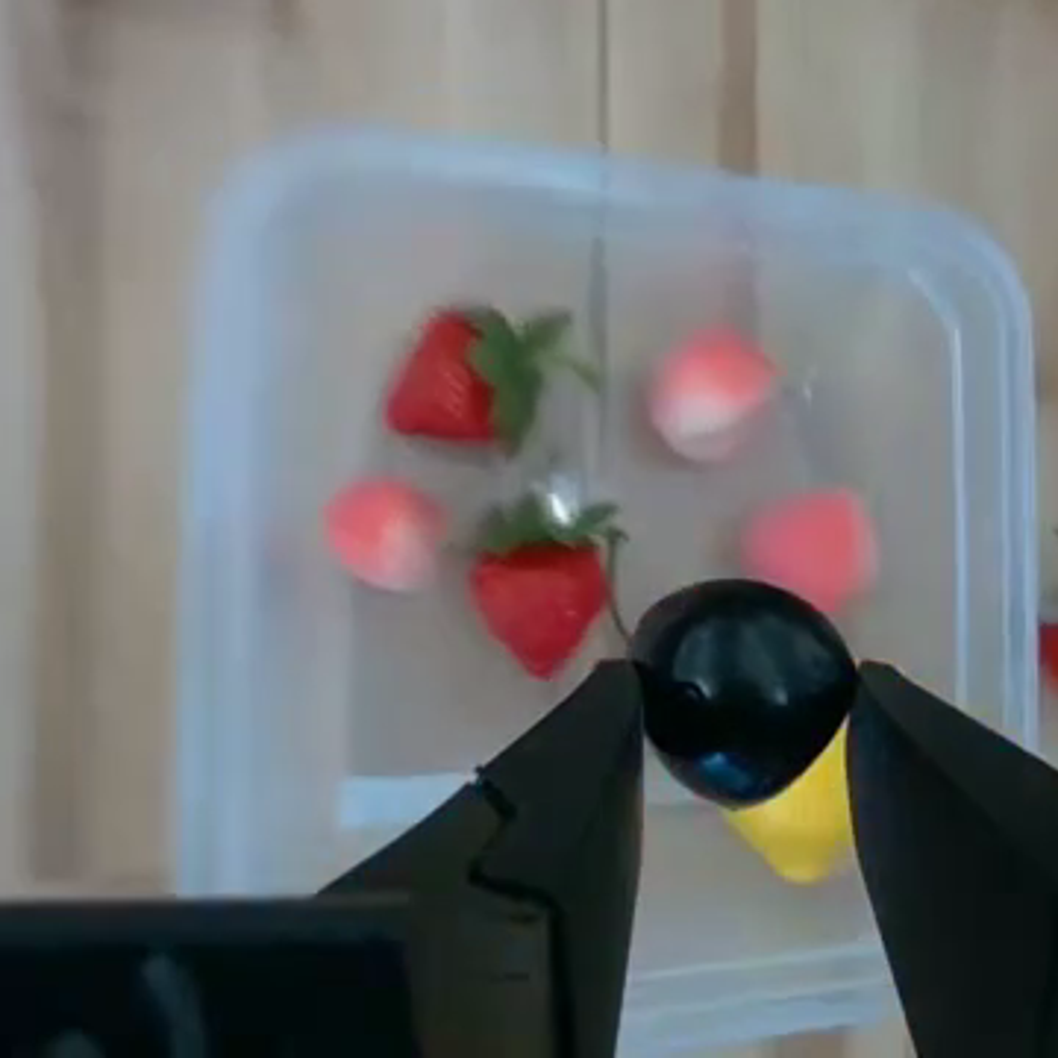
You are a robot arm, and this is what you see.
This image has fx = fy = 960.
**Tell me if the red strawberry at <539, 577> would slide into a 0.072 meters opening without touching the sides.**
yes

